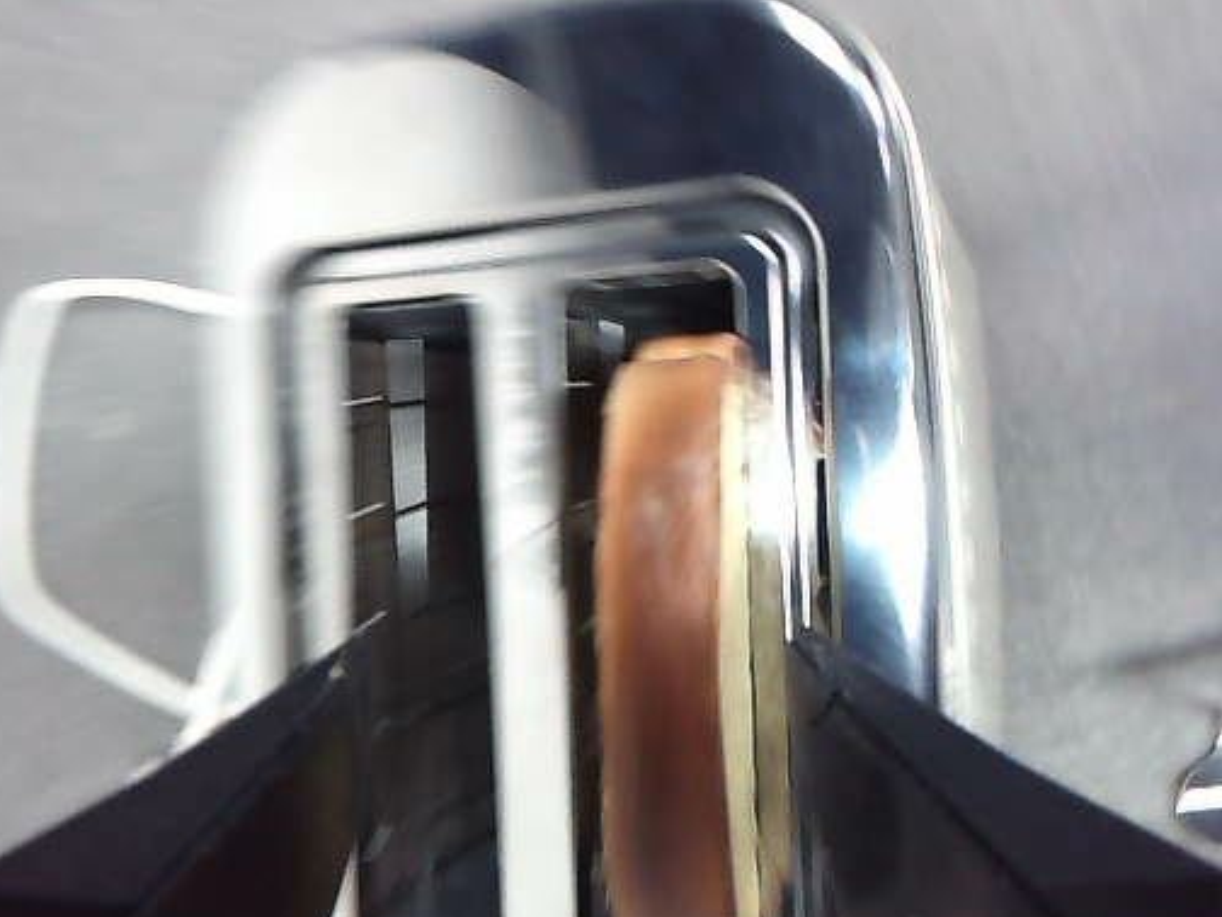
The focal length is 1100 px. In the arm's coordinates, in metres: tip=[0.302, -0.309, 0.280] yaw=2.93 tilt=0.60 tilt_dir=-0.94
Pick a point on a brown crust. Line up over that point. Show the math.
Brown crust: at (658, 493)
Spot straight below the gripper: (734, 648)
Gap right in the image ≈ -0.011 m
Gap up in the image ≈ 0.023 m
Image right, in the arm's axes = (cos(yaw), sin(yaw)) = (cos(2.93), sin(2.93)) = (-0.978, 0.210)
Image up, in the arm's axes = (-sin(yaw), cos(yaw)) = (-0.210, -0.978)
Move = gap right * image right + gap up * image up = -0.011 * (-0.978, 0.210) + 0.023 * (-0.210, -0.978) = (0.006, -0.025) m
Target = tip + move = (0.302, -0.309) + (0.006, -0.025) = (0.308, -0.334) m
Distance to move = sqrt(0.006^2 + (-0.025)^2) = 0.026 m
Lined up before moving (within 0.02 m)? 0.026 >= 0.02, so no
